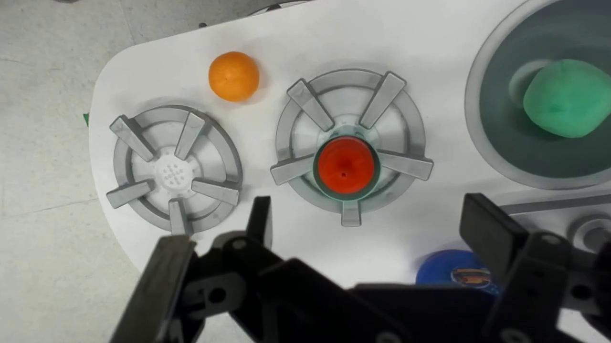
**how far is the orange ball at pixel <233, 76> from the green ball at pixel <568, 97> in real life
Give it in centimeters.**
27.0 centimeters or so.

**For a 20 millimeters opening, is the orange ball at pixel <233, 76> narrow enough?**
Nope

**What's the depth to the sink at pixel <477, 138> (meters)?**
Depth: 0.296 meters.

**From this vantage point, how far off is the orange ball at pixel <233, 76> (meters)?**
I'd say 0.283 meters.

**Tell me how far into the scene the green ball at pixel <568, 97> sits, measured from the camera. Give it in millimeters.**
Roughly 282 millimeters from the viewpoint.

